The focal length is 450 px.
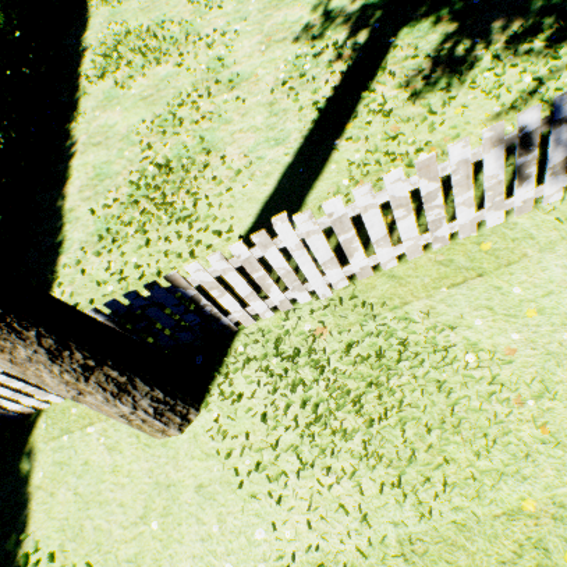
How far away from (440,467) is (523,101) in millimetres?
4274

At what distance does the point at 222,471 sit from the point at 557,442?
3.01 meters

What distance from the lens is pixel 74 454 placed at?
17.2ft

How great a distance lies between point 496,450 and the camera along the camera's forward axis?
3511 millimetres

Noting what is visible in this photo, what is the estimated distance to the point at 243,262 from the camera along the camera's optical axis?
14.0 feet

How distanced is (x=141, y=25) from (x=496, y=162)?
10155mm

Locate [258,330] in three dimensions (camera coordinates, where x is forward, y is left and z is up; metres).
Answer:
(5.07, 0.29, -0.56)

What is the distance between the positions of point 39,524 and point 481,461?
15.8 feet

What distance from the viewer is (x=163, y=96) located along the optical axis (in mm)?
8956

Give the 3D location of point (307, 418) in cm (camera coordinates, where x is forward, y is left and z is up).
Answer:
(431, -24, -135)

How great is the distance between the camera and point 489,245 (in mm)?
4513

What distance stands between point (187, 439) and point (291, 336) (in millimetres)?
1597

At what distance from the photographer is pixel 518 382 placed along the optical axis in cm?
373

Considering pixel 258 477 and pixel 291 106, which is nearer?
pixel 258 477

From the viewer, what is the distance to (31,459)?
215 inches

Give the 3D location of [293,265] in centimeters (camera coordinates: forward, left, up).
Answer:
(542, -12, 20)

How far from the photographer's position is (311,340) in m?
4.76

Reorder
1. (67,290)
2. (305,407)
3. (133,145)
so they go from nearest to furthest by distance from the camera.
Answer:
(305,407) < (67,290) < (133,145)

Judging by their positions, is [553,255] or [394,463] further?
[553,255]

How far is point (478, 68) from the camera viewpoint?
5.91 m

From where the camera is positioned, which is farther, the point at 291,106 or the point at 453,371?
the point at 291,106

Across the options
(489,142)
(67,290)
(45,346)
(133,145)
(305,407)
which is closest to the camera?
(45,346)

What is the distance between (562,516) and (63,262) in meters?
7.42
